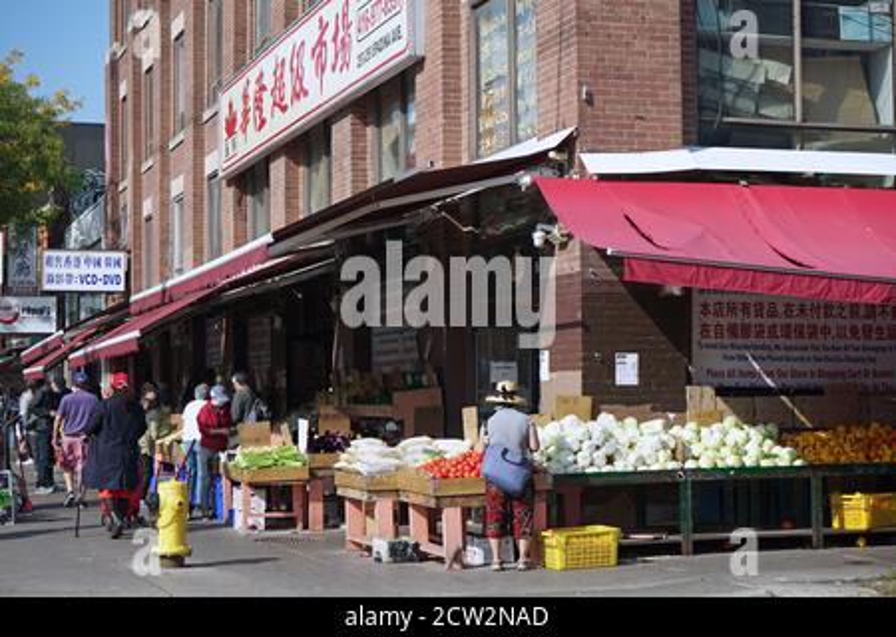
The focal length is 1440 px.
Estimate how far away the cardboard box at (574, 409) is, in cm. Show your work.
Endpoints: (554, 406), (593, 407)
Real span ≈ 36.9 cm
Span in the image = √((593 − 554)² + (407 − 406)²) = 39 px
Depth = focal length × real span ÷ span in the image = 1440 × 36.9 ÷ 39 = 1362.5 cm
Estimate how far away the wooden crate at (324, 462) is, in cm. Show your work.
Endpoints: (308, 458), (339, 458)
Real span ≈ 34.1 cm
Span in the image = 339 − 308 = 31 px
Depth = focal length × real span ÷ span in the image = 1440 × 34.1 ÷ 31 = 1584.0 cm
